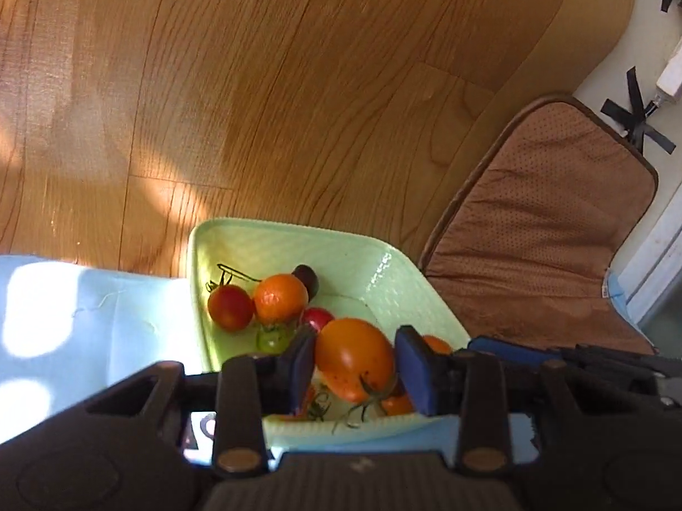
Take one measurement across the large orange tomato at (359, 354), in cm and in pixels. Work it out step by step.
Real size ≈ 2.8 cm
Endpoints: (322, 375), (387, 339)
Apparent size = √((387 - 322)² + (375 - 339)²) = 74 px
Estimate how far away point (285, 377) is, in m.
0.107
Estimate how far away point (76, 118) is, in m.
0.232
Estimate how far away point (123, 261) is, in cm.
28.4
